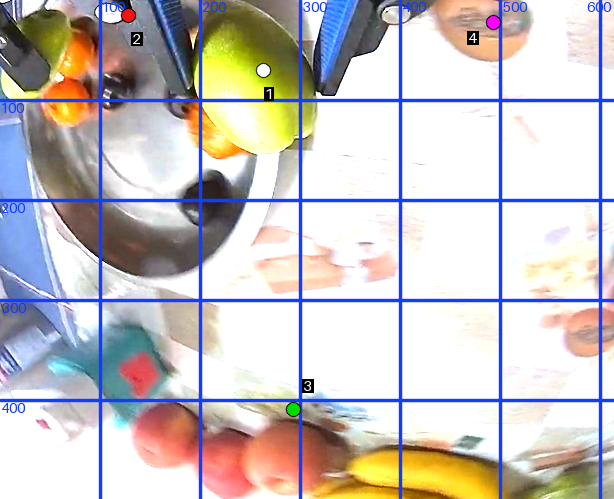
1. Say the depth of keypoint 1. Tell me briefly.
Roughly 9.5 cm.
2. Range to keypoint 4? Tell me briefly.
Keypoint 4 sits about 14.2 cm away.
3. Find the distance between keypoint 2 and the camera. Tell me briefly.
I'd estimate 6.5 cm.
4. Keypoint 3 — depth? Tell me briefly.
Depth: 30.4 cm.
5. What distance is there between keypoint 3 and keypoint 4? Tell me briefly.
30.9 cm or so.
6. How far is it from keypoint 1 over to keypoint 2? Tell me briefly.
Around 4.1 cm.
